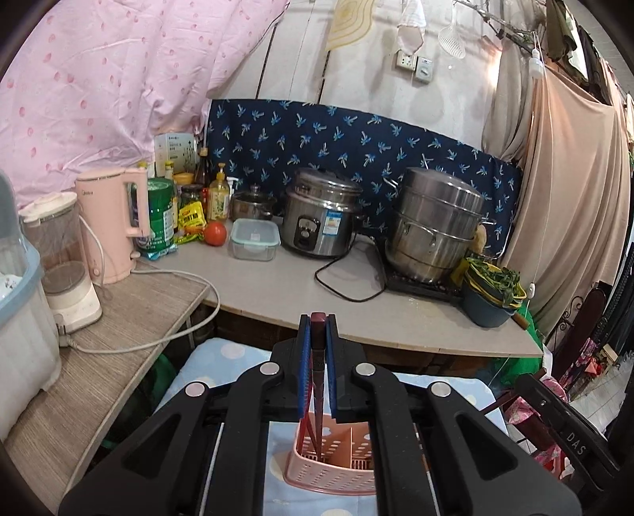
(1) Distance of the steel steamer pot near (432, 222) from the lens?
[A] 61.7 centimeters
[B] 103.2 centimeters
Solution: A
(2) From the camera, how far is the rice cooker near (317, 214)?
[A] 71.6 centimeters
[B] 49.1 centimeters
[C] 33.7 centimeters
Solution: A
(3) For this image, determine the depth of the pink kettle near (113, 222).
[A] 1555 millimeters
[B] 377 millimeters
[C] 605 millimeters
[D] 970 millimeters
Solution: B
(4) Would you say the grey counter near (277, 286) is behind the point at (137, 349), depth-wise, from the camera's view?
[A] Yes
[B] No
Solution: A
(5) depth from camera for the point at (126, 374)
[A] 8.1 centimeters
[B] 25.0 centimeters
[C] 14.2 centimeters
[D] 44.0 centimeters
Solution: B
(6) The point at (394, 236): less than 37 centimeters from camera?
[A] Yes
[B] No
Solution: B
